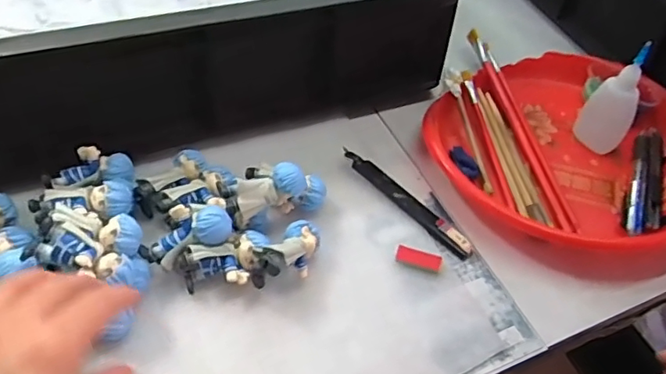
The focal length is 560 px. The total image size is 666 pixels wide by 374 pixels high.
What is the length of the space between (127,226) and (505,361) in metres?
0.270

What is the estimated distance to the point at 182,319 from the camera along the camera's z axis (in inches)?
14.97

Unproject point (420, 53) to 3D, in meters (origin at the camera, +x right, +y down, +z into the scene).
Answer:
(0.083, -0.126, 0.526)

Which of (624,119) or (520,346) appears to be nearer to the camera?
(520,346)

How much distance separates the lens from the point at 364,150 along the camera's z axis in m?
0.486

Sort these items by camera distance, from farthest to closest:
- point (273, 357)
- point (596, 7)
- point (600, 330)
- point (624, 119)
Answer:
point (596, 7) > point (624, 119) > point (600, 330) > point (273, 357)

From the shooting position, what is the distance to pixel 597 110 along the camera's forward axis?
0.486m

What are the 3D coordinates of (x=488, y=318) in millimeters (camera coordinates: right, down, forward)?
(111, 94, 390)

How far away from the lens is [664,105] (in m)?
0.520

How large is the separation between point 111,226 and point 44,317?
0.136m

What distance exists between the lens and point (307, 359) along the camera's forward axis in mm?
365

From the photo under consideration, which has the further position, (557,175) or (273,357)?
(557,175)

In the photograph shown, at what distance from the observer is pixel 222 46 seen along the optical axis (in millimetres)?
414

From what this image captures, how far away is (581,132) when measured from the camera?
0.511 metres

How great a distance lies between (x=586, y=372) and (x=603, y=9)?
1.295 ft

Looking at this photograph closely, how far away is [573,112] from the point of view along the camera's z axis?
0.531m

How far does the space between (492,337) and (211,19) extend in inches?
11.66

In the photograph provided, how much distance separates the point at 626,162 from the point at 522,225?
0.489 feet

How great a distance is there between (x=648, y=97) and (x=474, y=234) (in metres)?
0.249

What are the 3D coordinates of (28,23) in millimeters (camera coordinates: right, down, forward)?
(-259, -140, 493)

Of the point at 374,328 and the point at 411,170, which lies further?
the point at 411,170

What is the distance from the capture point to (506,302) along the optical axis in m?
0.400

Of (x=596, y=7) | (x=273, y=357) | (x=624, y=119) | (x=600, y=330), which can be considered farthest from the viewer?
(x=596, y=7)
